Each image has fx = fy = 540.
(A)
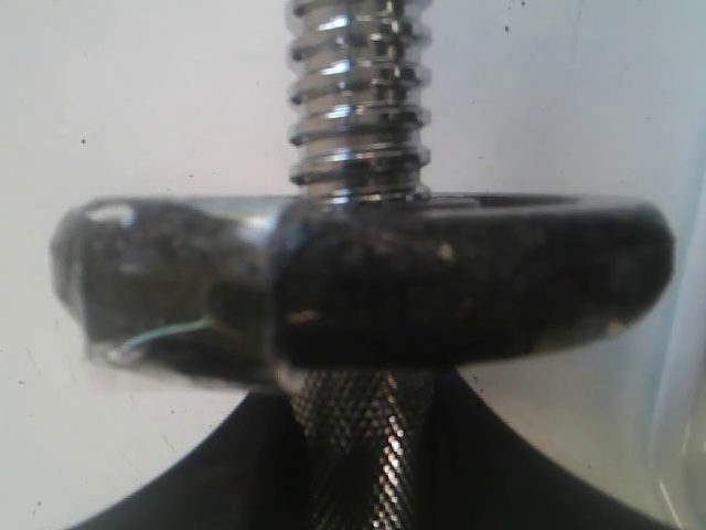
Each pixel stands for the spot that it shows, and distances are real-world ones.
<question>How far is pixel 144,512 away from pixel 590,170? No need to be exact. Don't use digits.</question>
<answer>Five inches</answer>
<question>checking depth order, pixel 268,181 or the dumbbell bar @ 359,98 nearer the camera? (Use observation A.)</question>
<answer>The dumbbell bar @ 359,98</answer>
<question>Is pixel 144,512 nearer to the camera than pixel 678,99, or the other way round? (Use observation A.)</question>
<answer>Pixel 144,512</answer>
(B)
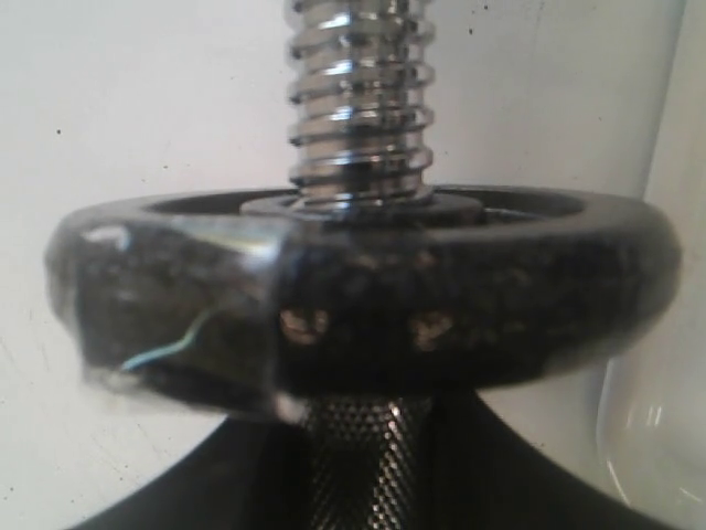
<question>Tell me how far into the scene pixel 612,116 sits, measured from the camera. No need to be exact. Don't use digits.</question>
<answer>Six inches</answer>
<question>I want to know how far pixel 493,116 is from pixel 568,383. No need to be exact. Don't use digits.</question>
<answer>Three inches</answer>
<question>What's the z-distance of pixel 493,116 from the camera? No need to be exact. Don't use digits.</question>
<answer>Six inches</answer>
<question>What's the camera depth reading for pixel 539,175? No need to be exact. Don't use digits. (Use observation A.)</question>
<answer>Six inches</answer>
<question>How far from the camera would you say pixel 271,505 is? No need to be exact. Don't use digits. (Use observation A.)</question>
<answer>Three inches</answer>
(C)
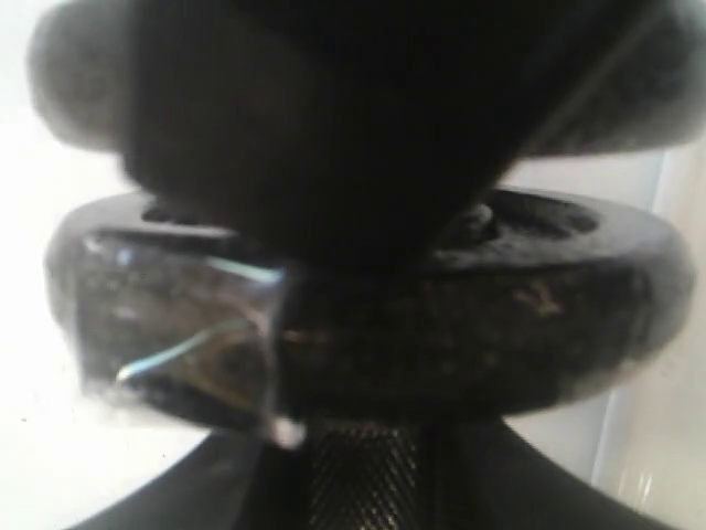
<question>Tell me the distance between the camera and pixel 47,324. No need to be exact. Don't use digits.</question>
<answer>Nine inches</answer>
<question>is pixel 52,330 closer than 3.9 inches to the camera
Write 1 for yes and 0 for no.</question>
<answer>0</answer>
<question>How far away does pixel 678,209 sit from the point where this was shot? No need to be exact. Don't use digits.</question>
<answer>Seven inches</answer>
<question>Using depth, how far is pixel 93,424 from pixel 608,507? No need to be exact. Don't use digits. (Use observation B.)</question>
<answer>Seven inches</answer>
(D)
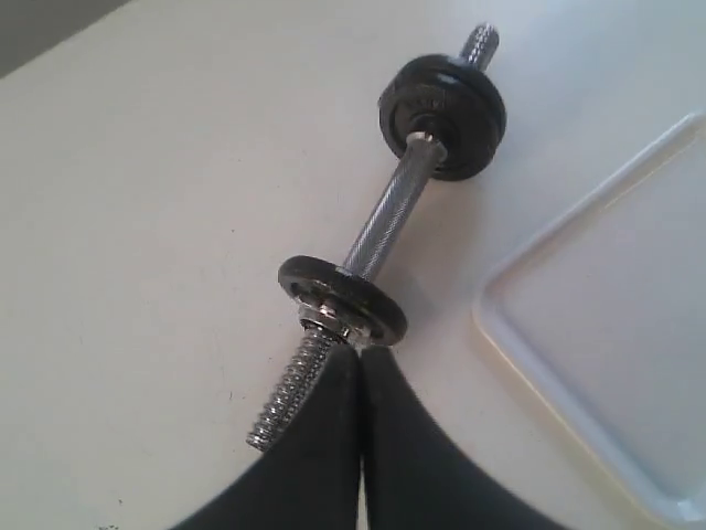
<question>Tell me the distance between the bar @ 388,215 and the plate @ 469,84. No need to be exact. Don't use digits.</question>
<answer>Four inches</answer>
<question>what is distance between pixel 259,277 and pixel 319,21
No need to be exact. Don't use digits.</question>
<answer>Eleven inches</answer>
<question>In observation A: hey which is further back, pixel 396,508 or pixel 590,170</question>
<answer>Pixel 590,170</answer>
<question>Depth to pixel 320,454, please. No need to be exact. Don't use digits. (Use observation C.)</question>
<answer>Three inches</answer>
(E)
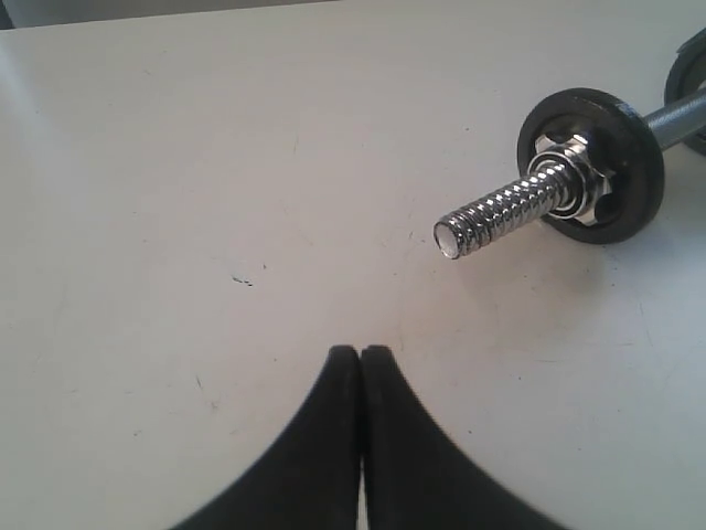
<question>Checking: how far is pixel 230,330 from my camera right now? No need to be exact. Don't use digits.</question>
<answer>Twelve inches</answer>
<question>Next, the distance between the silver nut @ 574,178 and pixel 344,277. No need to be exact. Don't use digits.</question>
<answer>Five inches</answer>
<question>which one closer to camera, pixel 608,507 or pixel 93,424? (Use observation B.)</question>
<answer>Pixel 608,507</answer>
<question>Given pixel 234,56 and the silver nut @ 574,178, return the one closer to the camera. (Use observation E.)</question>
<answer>The silver nut @ 574,178</answer>
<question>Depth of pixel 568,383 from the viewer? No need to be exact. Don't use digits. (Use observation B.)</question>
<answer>Six inches</answer>
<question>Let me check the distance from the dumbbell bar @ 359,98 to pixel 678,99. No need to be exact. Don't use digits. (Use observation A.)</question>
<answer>Four inches</answer>
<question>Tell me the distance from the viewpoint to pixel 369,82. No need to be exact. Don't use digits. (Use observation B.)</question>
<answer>Three inches</answer>
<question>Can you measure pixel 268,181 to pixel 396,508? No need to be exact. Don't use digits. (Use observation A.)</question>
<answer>Four inches</answer>
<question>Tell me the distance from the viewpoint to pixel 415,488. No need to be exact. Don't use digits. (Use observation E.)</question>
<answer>Three inches</answer>
